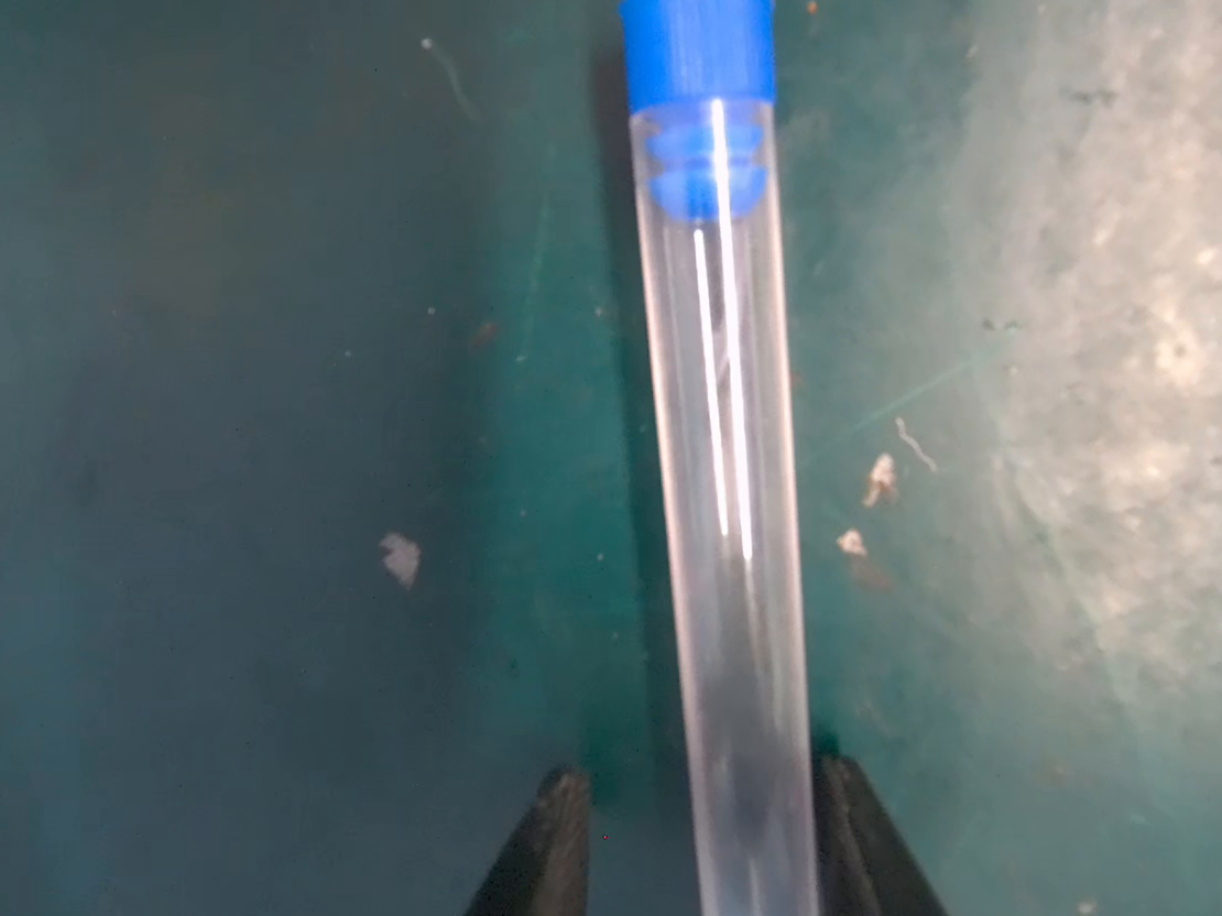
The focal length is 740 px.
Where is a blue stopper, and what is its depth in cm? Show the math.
Pixel: (696, 21)
Endpoints: (626, 47), (772, 36)
Span in pixels = √((772 − 626)² + (47 − 36)²) = 146 px
Physical span ≈ 1.5 cm
Depth = focal length × physical span ÷ span in pixels = 740 × 1.5 ÷ 146 = 7.6 cm
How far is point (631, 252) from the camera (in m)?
0.087
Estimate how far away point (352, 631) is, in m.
0.097
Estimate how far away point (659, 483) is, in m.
0.090
